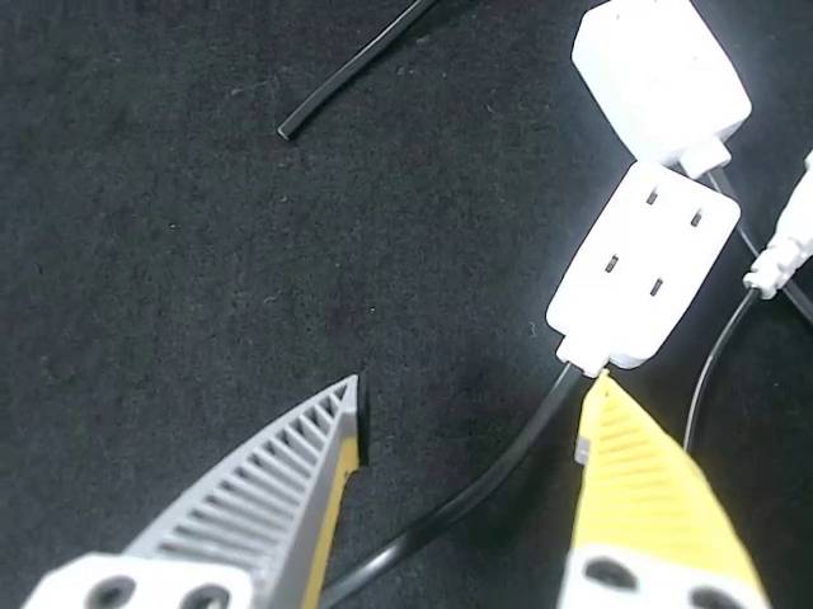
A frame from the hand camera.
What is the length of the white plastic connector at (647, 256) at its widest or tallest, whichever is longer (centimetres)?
about 5.7 centimetres
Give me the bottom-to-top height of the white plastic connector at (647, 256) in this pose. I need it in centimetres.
about 2.0 centimetres
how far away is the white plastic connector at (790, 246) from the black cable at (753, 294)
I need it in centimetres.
about 1.5 centimetres
